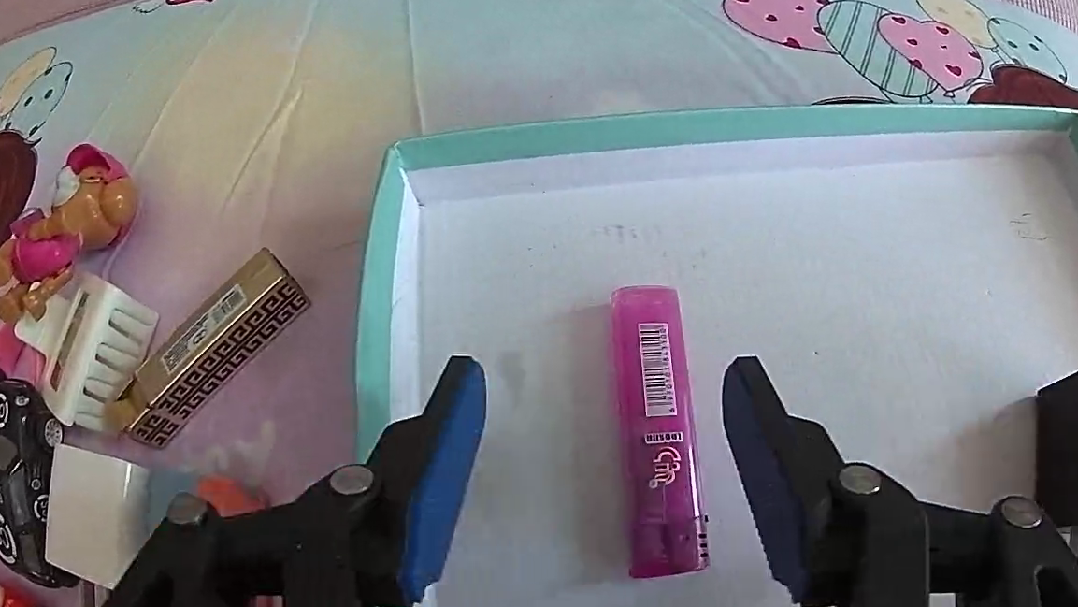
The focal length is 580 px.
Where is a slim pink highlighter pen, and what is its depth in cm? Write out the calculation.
Position in the image: (651, 376)
Edge pixels: (622, 433), (694, 428)
Span in pixels = √((694 − 622)² + (433 − 428)²) = 72 px
Real span ≈ 1.9 cm
Distance from the camera = focal length × real span ÷ span in pixels = 580 × 1.9 ÷ 72 = 15.3 cm
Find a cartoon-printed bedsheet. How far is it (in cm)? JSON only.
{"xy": [251, 106], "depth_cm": 21.3}
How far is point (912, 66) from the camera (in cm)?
24.1
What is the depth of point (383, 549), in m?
0.067
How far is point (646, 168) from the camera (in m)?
0.190
